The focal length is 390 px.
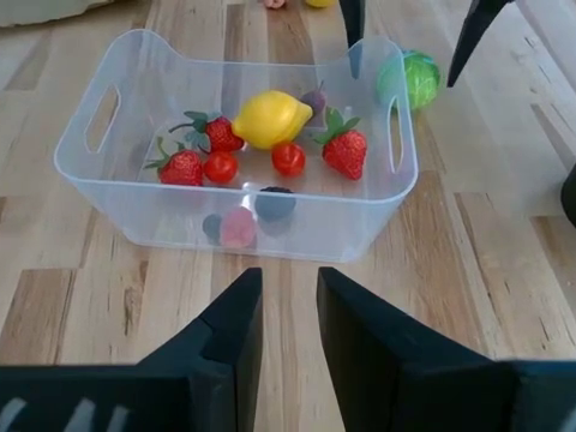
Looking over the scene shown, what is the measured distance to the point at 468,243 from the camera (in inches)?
10.96

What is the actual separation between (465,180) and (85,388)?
0.32m

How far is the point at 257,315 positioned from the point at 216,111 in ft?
0.93

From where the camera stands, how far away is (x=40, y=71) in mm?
366

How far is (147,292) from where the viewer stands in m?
0.25

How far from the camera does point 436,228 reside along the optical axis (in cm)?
28.4

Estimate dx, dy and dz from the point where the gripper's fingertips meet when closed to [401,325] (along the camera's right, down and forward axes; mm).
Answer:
(18, 1, -37)

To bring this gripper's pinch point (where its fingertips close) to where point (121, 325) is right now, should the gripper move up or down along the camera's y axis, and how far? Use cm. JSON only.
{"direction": "down", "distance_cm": 5.0}

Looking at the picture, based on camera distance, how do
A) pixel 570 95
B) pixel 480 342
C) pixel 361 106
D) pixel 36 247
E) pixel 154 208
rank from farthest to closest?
pixel 570 95 > pixel 361 106 > pixel 36 247 > pixel 480 342 > pixel 154 208

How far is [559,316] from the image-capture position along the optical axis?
253 millimetres

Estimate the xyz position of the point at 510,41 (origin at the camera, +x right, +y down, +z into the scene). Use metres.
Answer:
(0.222, -0.175, 0.408)

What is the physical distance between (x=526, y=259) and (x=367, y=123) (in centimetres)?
14.8

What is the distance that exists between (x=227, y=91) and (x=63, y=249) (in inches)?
7.20

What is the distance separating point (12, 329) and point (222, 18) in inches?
14.05

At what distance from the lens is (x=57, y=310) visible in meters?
0.24

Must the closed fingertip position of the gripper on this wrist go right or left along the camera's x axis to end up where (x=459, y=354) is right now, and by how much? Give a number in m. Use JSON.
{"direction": "right", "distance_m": 0.024}

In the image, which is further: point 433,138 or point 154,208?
point 433,138

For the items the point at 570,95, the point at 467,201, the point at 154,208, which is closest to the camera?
the point at 154,208

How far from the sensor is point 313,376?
0.744ft

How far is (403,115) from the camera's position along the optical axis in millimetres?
239

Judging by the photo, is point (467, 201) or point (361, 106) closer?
point (467, 201)

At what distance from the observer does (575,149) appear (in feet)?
1.08

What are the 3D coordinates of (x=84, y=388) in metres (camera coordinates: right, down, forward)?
(-0.019, 0.016, 0.034)

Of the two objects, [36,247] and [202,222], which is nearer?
[202,222]

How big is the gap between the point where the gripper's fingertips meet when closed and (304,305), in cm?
14.5

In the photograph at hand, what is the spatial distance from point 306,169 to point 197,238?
105 millimetres

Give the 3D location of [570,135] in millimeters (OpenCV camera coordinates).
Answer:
(231, -67, 339)
